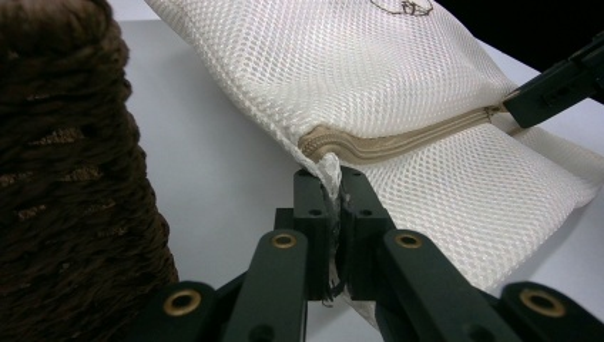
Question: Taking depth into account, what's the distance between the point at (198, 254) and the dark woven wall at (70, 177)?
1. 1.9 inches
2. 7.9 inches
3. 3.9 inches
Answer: 3

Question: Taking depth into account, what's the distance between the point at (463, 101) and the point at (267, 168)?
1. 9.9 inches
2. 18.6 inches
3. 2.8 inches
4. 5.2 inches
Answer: 4

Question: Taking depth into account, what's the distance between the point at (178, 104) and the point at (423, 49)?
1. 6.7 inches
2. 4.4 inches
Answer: 1

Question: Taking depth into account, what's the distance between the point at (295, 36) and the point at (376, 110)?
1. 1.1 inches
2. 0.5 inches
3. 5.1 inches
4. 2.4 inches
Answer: 4

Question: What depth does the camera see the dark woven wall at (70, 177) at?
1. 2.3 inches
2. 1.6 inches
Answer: 1

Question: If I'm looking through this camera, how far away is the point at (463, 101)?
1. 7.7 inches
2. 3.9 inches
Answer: 1

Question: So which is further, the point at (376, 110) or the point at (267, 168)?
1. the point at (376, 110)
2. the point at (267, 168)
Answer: 2

